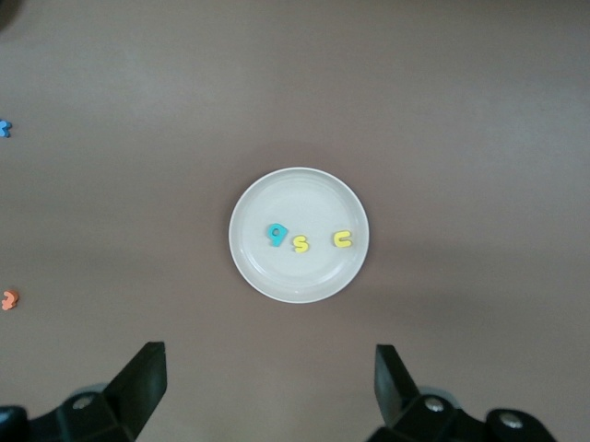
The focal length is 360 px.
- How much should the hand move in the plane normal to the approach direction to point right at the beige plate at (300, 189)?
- right: 1.8cm, up: 6.6cm
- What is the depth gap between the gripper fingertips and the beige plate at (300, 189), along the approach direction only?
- around 35.9cm
